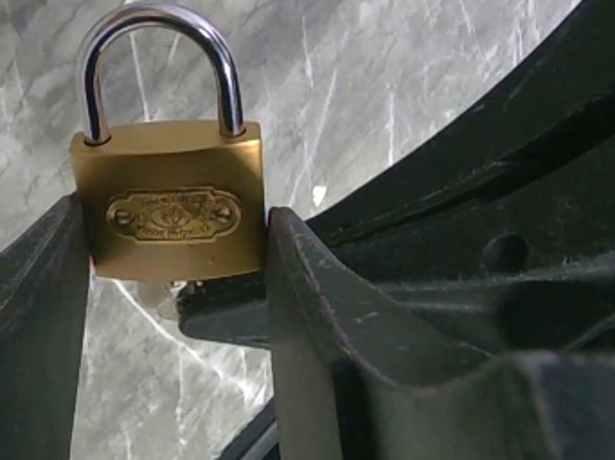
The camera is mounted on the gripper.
Horizontal centring requires the steel shackle to move toward the right.
With the camera unmoved, the horizontal direction the brass padlock must move in to be centred is right.
Toward the steel shackle, the brass padlock must move in the image in this vertical direction: up.
